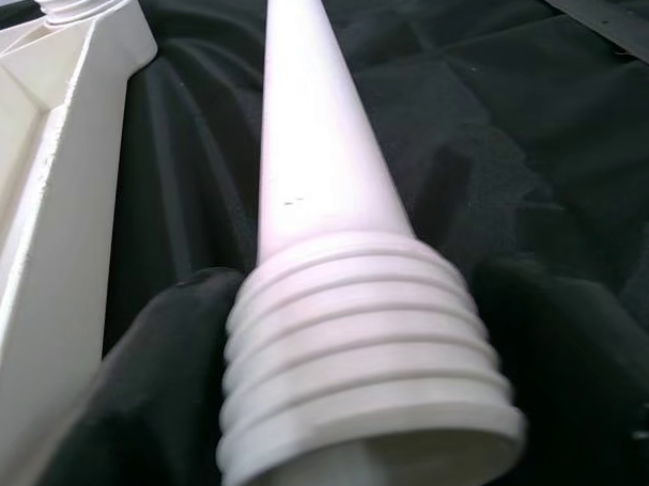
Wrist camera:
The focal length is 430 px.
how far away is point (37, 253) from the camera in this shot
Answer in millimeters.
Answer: 115 mm
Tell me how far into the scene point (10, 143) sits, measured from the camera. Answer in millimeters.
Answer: 236 mm
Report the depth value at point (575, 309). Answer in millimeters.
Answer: 64 mm
